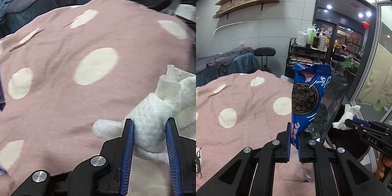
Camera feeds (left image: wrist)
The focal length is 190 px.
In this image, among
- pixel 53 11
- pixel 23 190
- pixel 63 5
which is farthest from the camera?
pixel 63 5

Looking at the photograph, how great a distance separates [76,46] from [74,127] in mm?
171

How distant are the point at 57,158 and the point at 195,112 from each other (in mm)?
147

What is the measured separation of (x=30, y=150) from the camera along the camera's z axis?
22.8cm

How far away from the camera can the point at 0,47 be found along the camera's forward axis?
59.8 cm

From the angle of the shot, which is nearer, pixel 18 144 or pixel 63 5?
pixel 18 144

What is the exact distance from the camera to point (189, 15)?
611 millimetres

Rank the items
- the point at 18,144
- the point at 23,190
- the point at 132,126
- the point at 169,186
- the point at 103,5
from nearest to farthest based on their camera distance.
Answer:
the point at 23,190
the point at 132,126
the point at 169,186
the point at 18,144
the point at 103,5

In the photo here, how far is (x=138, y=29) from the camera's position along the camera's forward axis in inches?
12.23

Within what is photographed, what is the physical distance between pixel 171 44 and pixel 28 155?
0.279 meters

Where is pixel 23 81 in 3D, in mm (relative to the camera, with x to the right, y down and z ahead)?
(-157, -30, 382)

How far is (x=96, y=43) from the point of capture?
31.2 cm

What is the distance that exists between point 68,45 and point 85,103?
0.162m

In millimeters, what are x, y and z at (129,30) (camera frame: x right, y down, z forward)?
(51, -114, 310)

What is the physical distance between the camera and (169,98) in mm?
104

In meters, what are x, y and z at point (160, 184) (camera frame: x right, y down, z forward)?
(0.058, 0.091, 0.178)

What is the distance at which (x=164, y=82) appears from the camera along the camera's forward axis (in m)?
0.109

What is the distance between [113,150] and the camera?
0.283ft

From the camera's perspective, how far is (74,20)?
413mm

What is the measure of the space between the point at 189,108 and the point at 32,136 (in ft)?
0.702

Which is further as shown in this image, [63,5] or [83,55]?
[63,5]

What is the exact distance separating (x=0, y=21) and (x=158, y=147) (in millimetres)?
2066

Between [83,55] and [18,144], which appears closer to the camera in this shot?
[18,144]
